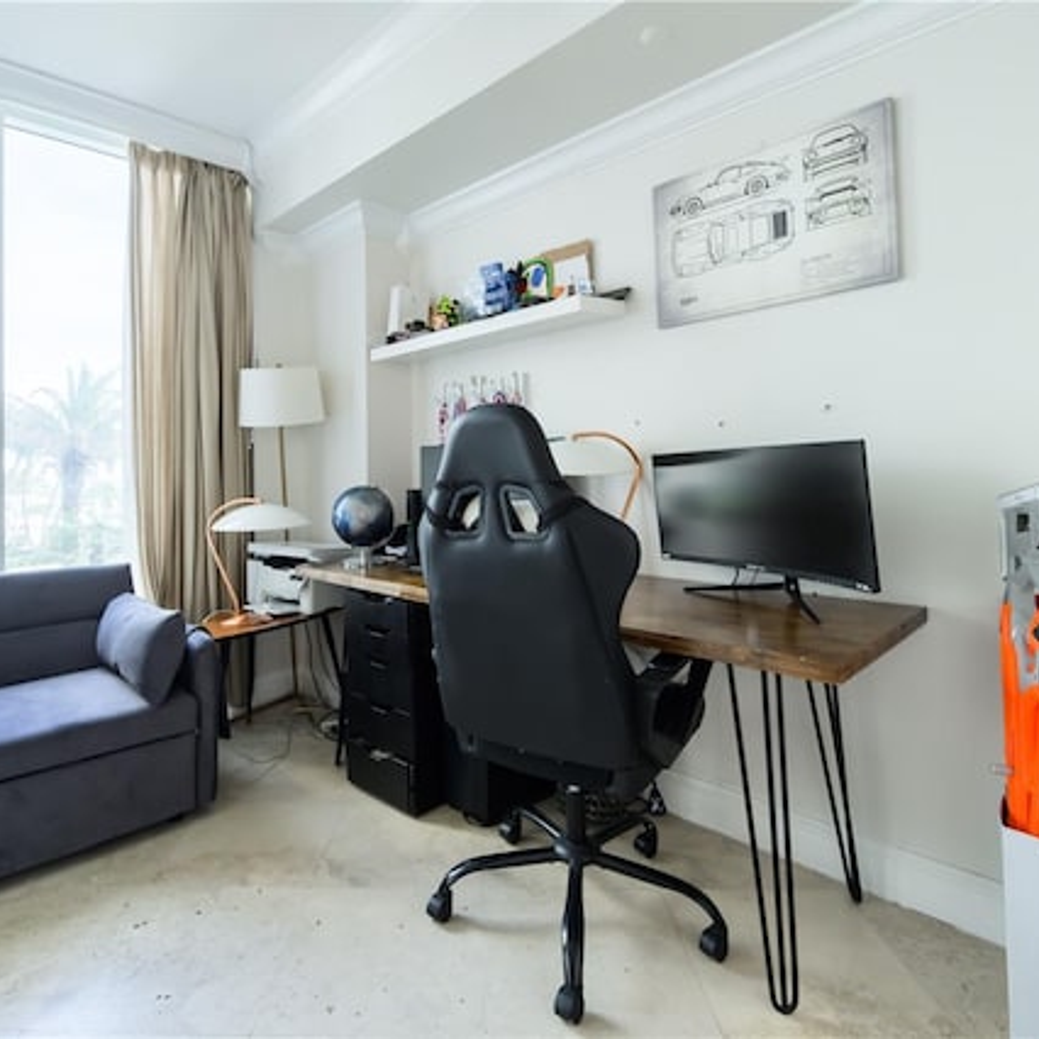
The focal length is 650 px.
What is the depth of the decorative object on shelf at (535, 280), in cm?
252.3
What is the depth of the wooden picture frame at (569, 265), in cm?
243.0
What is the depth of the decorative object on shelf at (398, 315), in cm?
299.4
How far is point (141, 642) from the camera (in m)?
2.17
